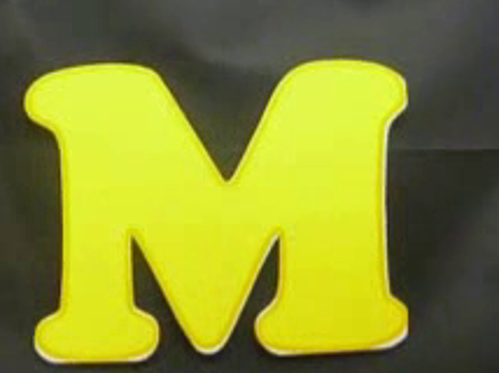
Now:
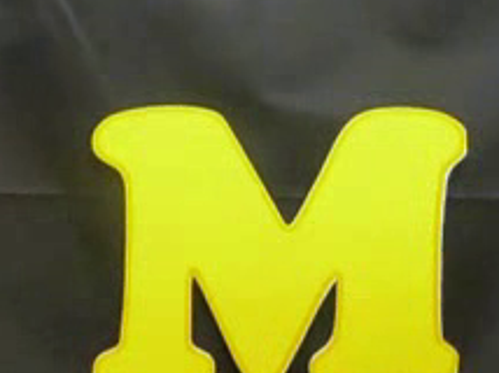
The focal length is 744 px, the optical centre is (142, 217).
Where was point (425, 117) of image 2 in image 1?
[364, 70]
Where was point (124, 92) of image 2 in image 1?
[57, 53]
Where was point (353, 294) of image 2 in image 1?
[296, 251]
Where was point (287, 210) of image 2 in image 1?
[226, 167]
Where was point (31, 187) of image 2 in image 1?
out of view
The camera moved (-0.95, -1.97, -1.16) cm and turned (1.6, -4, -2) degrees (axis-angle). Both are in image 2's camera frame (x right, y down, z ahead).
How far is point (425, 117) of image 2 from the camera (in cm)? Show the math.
Match in image 1: (364, 70)
Lens distortion: too large to triangulate
Depth: about 62.8 cm
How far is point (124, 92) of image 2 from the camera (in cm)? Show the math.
Match in image 1: (57, 53)
Lens distortion: too large to triangulate
Depth: about 64.3 cm
